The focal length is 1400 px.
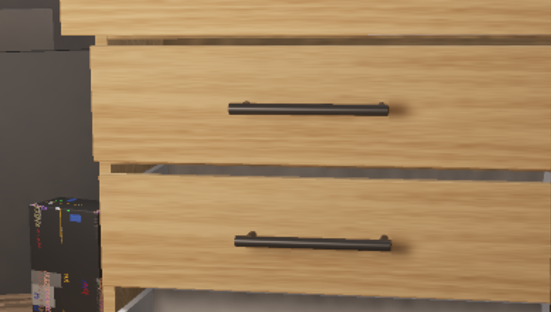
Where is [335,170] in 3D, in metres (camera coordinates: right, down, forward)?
(0.067, 0.017, 1.558)

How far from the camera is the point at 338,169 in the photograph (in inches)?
61.30

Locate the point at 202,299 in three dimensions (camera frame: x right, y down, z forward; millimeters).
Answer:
(-80, 158, 1542)

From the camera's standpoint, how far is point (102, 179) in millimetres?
1397

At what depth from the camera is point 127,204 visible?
1.396 m

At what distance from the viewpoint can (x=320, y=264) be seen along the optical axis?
1.364 meters

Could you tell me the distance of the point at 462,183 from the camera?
1323mm

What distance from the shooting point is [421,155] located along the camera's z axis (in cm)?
131.2

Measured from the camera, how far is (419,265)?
1343 millimetres

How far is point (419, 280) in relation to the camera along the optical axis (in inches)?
52.98

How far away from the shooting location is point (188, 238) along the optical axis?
1.388 metres
